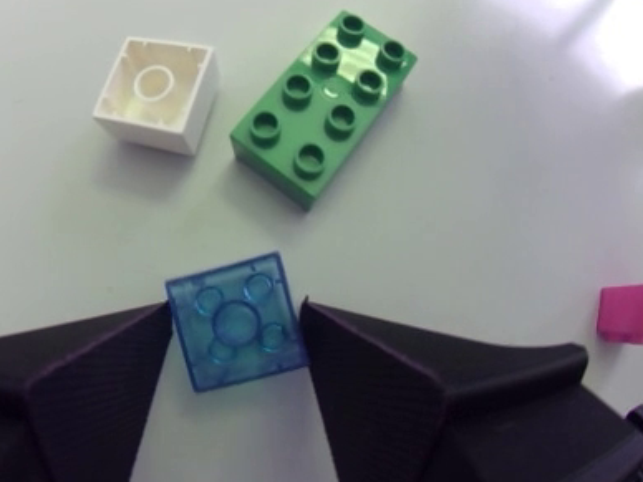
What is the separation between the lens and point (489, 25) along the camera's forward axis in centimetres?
14.5

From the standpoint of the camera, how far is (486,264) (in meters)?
0.129

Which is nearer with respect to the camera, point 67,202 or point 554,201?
point 67,202

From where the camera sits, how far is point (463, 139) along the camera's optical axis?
134 millimetres

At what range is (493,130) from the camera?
137mm

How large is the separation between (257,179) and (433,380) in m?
0.088

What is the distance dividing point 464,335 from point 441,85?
0.093 meters

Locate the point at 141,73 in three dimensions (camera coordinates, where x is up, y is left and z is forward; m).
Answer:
(0.052, 0.054, 0.099)

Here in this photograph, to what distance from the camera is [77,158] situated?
0.369 ft

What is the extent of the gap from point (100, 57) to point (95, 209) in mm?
65

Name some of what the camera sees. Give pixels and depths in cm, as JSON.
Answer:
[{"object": "small white square brick", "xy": [158, 91], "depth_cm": 10.1}, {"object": "large green eight-stud brick", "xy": [323, 105], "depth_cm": 10.7}]

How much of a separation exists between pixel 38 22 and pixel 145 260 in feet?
0.427

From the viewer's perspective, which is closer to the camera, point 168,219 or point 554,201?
point 168,219

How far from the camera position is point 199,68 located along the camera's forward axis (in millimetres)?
102

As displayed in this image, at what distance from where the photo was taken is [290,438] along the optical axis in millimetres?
112

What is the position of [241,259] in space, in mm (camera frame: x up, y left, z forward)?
(-6, 25, 117)

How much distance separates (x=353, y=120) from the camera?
0.104 m
